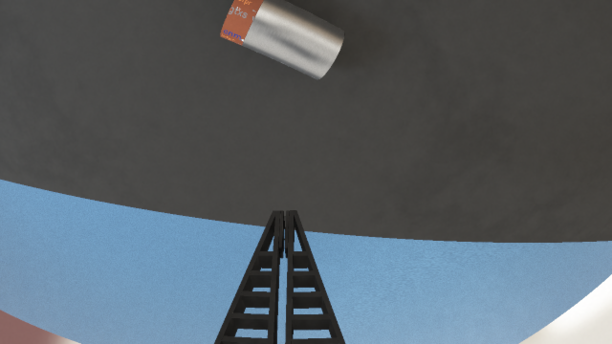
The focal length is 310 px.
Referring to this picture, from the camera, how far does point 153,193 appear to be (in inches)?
10.19

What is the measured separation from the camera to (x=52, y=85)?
0.180 metres

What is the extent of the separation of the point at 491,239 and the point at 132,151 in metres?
0.401

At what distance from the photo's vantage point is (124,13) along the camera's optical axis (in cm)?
15.5

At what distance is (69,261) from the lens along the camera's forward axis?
1.563 m

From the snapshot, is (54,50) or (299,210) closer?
(54,50)

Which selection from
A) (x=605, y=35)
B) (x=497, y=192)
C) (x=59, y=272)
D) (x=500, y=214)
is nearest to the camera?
(x=605, y=35)

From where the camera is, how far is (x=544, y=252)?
5.479 feet

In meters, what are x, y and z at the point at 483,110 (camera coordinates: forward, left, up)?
(0.211, -0.140, 0.049)

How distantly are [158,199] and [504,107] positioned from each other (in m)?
0.314

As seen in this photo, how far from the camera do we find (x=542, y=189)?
27.5 centimetres

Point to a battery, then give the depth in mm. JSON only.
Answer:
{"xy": [284, 34], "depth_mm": 144}

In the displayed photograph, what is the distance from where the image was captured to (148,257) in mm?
1479

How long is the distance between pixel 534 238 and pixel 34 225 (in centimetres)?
221.4

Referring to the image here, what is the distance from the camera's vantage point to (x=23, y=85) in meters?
0.175

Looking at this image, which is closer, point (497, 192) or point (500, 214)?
point (497, 192)

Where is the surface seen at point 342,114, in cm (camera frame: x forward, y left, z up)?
(21.3, -2.6, 4.1)

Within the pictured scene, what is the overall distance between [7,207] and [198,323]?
64.09 inches
